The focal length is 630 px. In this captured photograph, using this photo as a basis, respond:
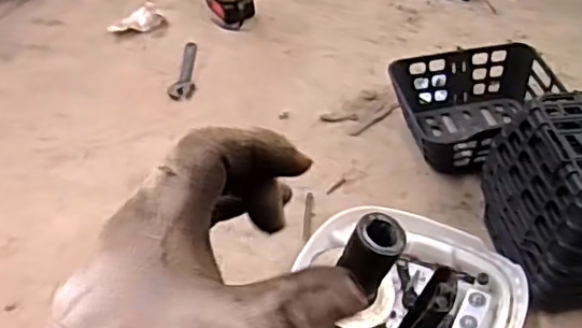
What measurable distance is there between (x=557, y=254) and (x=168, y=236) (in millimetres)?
818

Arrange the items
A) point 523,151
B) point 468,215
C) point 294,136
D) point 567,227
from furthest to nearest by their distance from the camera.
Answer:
point 294,136 > point 468,215 > point 523,151 > point 567,227

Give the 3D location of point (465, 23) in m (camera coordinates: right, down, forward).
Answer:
(0.485, -0.392, 1.749)

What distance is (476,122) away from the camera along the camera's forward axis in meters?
1.373

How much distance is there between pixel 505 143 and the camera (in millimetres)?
1096

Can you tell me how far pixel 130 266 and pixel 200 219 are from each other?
0.032 metres

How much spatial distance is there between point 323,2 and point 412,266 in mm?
976

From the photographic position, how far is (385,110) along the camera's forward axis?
143.6 cm

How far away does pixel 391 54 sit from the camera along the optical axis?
1.619 metres

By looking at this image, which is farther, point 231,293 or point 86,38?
point 86,38

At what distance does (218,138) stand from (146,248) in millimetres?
52

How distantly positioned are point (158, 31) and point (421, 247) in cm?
94.9

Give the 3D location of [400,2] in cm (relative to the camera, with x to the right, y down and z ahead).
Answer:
(31.8, -45.4, 182.9)

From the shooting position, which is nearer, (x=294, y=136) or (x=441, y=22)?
(x=294, y=136)

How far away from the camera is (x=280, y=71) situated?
1589 millimetres

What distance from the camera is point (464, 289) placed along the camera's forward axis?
103.9 cm

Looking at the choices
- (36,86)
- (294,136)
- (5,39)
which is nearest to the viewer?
(294,136)

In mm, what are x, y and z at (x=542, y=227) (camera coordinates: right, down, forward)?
(401, 98, 951)

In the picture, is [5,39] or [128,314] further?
[5,39]

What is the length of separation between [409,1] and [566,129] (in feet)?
3.099

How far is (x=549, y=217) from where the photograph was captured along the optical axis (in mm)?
933

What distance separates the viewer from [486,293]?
39.52 inches

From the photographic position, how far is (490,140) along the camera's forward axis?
3.835 ft
